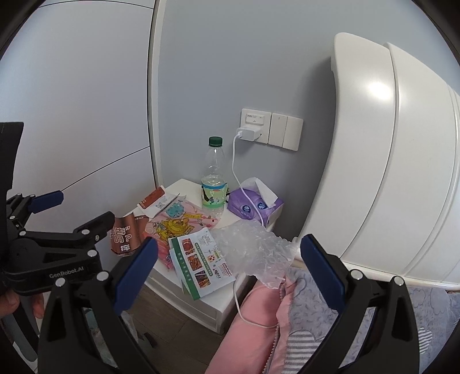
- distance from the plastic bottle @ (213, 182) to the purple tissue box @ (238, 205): 9.8 centimetres
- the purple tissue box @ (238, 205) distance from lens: 46.2 centimetres
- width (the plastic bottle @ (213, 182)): 5.2 centimetres
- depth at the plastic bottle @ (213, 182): 41.5 centimetres
